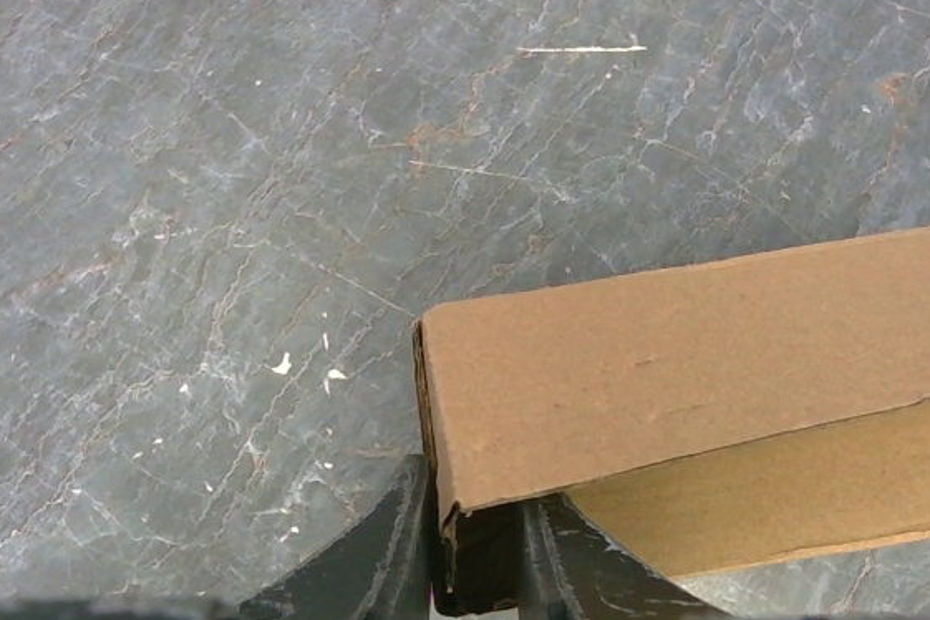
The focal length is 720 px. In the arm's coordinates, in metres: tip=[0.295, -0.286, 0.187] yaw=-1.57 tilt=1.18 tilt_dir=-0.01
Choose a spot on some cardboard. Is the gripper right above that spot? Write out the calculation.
Cardboard: pixel (894, 387)
Going straight down, the gripper lands at: (474, 469)
Error right in the picture: about 0.067 m
Error up in the picture: about 0.005 m
Picture right, in the arm's axes = (cos(yaw), sin(yaw)) = (cos(-1.57), sin(-1.57)) = (0.001, -1.000)
Picture up, in the arm's axes = (-sin(yaw), cos(yaw)) = (1.000, 0.001)
Move = error right * picture right + error up * picture up = 0.067 * (0.001, -1.000) + 0.005 * (1.000, 0.001) = (0.005, -0.067) m
Goal = tip + move = (0.295, -0.286) + (0.005, -0.067) = (0.300, -0.353) m
Length of the move = sqrt(0.005^2 + (-0.067)^2) = 0.067 m
Lined up (within 0.02 m)? 0.067 >= 0.02, so no
